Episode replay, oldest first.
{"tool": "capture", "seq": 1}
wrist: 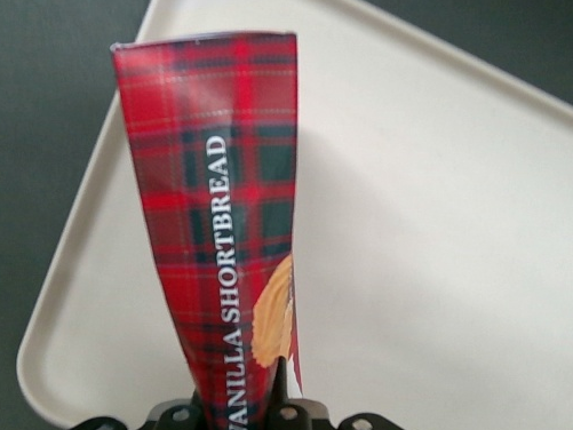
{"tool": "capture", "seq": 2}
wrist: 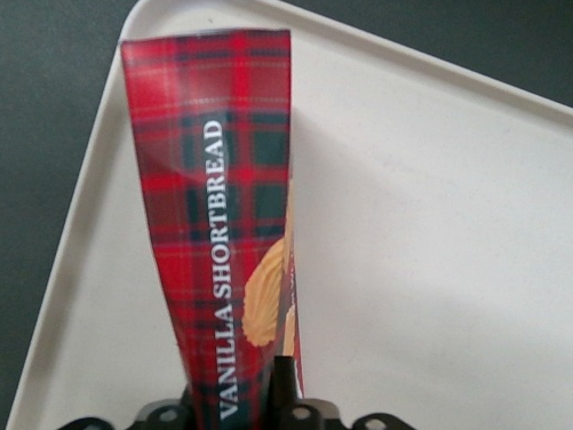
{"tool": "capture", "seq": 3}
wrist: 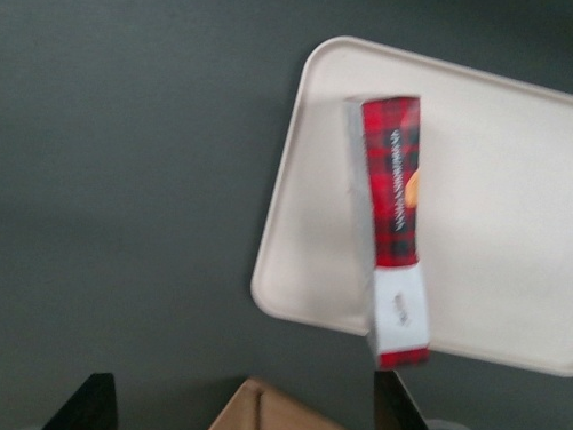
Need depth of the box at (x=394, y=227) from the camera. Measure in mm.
308 millimetres
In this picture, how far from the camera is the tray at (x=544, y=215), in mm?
432 millimetres
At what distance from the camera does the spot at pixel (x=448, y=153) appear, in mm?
413 millimetres
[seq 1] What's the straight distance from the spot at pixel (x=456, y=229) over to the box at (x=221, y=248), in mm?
178 millimetres
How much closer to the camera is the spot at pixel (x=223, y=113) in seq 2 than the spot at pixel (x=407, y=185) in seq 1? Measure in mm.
138 millimetres
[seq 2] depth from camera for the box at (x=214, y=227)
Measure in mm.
105 millimetres
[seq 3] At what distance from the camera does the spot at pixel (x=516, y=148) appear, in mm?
414 millimetres
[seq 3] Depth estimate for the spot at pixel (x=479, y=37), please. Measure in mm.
390 millimetres
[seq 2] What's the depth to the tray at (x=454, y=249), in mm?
217 millimetres
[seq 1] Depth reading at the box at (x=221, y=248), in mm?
106 millimetres
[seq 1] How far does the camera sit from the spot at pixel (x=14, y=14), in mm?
217 millimetres
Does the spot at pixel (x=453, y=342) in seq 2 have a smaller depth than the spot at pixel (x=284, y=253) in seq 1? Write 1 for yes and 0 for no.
0
